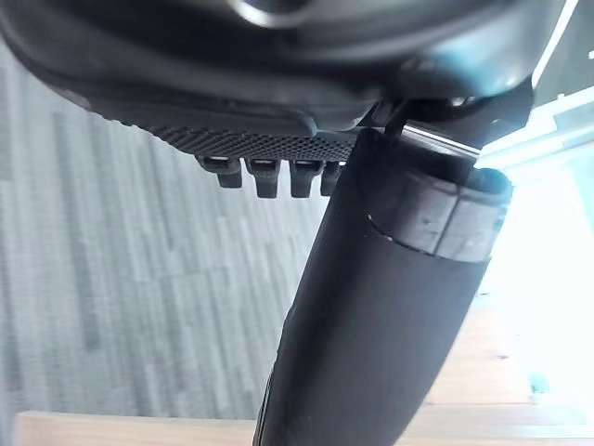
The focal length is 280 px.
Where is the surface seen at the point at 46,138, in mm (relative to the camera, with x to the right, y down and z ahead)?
(-617, -231, 650)

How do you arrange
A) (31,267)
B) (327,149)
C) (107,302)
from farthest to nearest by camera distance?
(107,302) → (31,267) → (327,149)

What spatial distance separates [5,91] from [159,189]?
0.384 m

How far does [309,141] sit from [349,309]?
5.1cm

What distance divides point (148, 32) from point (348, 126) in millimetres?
36

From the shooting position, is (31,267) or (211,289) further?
(211,289)

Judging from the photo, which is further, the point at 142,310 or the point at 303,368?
the point at 142,310

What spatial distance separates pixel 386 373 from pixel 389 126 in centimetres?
4.7

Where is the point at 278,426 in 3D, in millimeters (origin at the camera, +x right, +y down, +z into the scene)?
(-8, 48, 71)

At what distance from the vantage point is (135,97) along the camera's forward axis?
4.6cm

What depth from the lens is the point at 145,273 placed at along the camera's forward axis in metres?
0.766

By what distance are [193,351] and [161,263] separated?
0.278 metres

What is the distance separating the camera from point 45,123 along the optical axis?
656mm

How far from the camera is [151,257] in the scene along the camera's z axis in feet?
2.597

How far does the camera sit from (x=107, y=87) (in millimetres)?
44

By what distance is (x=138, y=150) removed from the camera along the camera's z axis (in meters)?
0.845

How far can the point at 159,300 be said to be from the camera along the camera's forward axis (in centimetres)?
77.9

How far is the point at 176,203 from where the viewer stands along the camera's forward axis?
0.904 metres

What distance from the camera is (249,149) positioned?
3.63 inches

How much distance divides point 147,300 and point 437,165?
0.857 meters

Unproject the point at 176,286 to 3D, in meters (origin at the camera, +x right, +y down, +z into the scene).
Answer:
(-0.395, 0.148, 0.833)

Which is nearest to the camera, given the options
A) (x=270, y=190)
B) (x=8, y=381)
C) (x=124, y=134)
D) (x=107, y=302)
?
(x=270, y=190)

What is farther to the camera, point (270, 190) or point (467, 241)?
point (270, 190)
